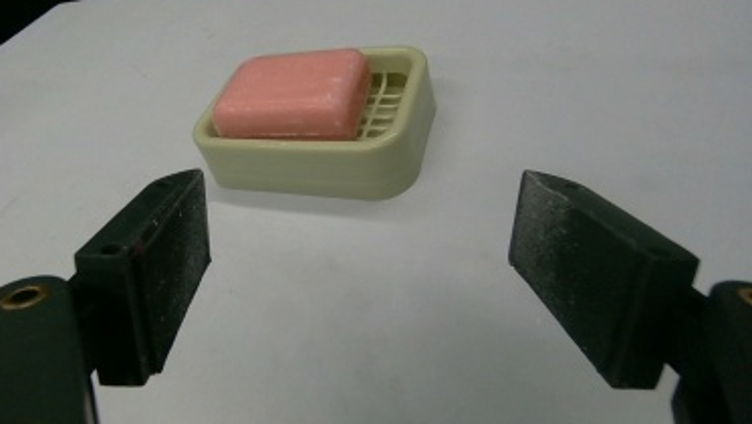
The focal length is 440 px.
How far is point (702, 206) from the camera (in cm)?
16.8
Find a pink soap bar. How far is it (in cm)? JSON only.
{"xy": [293, 95], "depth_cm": 21.4}
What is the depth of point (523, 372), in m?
0.147
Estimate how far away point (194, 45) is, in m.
0.400
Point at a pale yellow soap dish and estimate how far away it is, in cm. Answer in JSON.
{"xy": [363, 166], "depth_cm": 20.1}
